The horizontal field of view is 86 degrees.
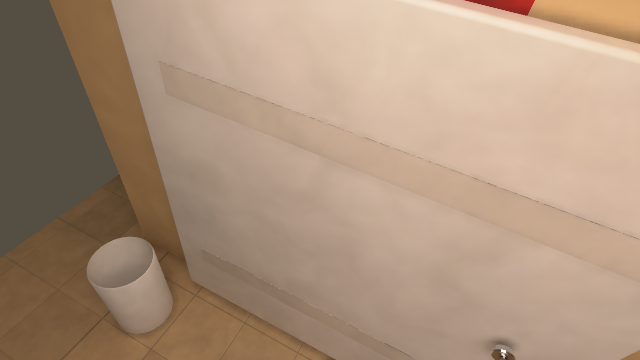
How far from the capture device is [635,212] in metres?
0.938

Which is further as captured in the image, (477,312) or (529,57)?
(477,312)

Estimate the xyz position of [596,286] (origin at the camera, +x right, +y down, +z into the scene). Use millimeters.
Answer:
(904, 348, 1133)

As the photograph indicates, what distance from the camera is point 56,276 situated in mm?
2664

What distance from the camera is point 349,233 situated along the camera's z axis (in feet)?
5.011

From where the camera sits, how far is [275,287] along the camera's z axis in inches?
84.98

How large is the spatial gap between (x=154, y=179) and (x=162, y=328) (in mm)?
1086

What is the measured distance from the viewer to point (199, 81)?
135.9 cm

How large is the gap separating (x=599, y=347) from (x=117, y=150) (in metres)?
2.670

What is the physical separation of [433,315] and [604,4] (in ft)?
4.361

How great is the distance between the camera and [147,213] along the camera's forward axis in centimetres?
264.0

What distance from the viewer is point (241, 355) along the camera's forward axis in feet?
7.896

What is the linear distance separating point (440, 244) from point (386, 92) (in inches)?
25.15

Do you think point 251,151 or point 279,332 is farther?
point 279,332

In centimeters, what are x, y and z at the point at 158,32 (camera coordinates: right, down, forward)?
(-60.8, -55.6, 130.5)

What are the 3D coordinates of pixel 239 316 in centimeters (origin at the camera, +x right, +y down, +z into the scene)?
(-60.4, 102.4, 259.8)

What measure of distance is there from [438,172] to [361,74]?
0.402 meters

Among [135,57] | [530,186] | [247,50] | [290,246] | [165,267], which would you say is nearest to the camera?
[530,186]

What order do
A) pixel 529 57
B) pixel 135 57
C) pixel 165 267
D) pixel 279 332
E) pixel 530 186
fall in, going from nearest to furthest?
pixel 529 57
pixel 530 186
pixel 135 57
pixel 279 332
pixel 165 267

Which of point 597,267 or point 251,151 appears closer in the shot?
point 597,267

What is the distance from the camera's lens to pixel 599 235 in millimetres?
1017

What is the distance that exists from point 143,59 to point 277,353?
6.696 ft

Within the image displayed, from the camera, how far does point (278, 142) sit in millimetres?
1378
